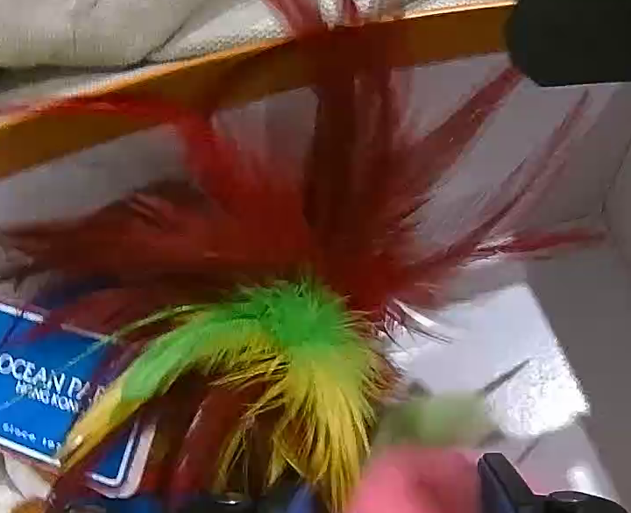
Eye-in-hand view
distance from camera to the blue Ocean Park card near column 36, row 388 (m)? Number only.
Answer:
0.156
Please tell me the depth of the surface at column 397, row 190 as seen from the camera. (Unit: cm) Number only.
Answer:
16.0
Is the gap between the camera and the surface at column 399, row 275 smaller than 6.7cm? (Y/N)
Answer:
N
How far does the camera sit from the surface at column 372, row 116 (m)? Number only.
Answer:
0.156
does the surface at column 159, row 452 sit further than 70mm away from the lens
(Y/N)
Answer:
Y
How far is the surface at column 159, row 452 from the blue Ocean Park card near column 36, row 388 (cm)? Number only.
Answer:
4.0
